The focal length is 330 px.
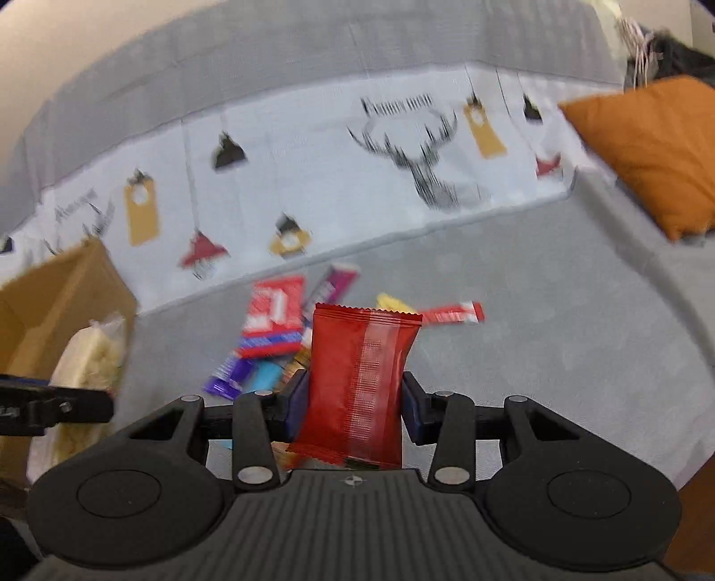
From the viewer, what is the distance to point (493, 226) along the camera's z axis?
43.5 cm

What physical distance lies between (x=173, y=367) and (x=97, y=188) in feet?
1.28

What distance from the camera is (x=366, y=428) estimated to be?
0.13 meters

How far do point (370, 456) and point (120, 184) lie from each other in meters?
0.59

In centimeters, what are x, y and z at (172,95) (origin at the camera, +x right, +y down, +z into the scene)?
(-32.8, -36.5, 44.5)

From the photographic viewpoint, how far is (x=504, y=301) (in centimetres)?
33.5

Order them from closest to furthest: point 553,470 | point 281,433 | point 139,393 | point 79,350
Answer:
point 553,470 → point 281,433 → point 79,350 → point 139,393

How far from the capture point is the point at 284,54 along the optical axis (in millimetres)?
458

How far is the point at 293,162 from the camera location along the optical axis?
1.586ft

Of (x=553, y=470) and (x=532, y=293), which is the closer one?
(x=553, y=470)

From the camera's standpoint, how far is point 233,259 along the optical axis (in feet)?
1.49

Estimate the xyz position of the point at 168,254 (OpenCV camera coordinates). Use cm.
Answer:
(-29.1, -7.1, 45.4)

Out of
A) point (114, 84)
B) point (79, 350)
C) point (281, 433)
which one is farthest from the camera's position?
point (114, 84)

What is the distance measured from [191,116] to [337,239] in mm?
346

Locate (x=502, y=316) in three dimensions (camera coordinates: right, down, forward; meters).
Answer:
(0.150, 0.016, 0.322)

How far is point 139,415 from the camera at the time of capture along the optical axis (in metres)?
0.29

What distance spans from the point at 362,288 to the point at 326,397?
0.839ft

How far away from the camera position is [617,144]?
447 millimetres

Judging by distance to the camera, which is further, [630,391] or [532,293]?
[532,293]

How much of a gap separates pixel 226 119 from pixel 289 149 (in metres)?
0.13

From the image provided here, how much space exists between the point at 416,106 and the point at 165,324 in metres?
0.52

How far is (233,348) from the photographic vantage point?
346 mm

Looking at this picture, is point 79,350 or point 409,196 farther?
point 409,196
